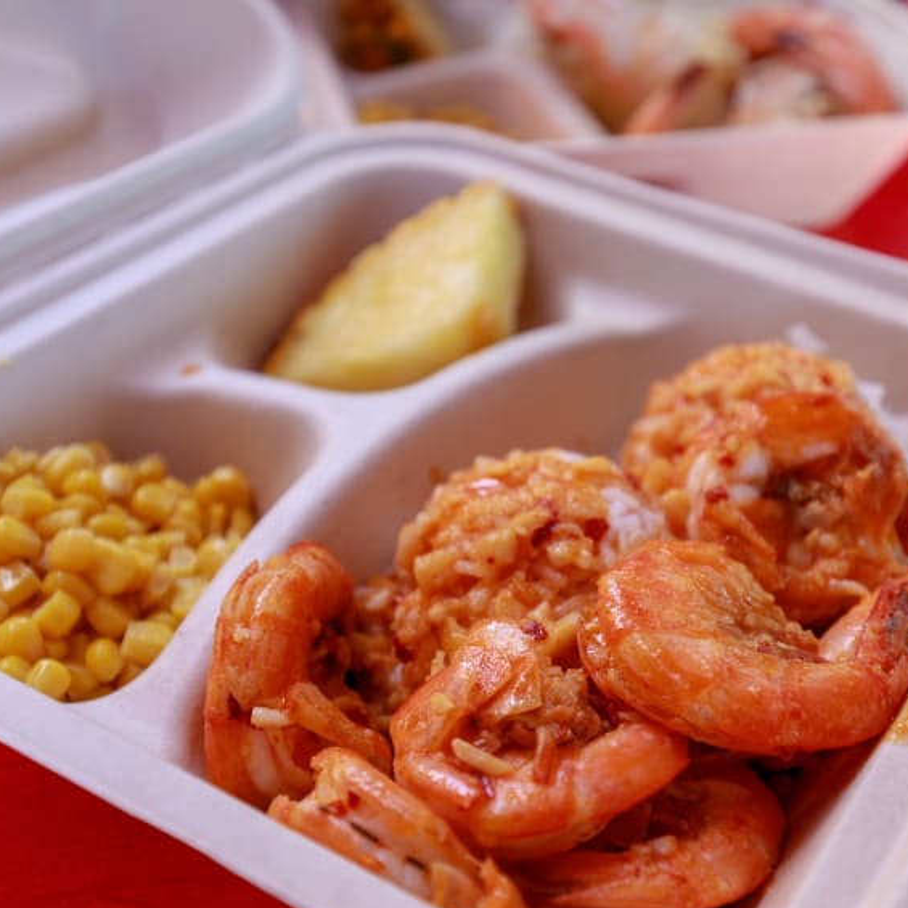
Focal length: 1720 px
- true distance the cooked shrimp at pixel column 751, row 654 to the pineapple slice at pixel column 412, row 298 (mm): 154
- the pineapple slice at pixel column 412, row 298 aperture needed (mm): 35
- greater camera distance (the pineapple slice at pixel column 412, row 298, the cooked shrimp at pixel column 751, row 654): pineapple slice
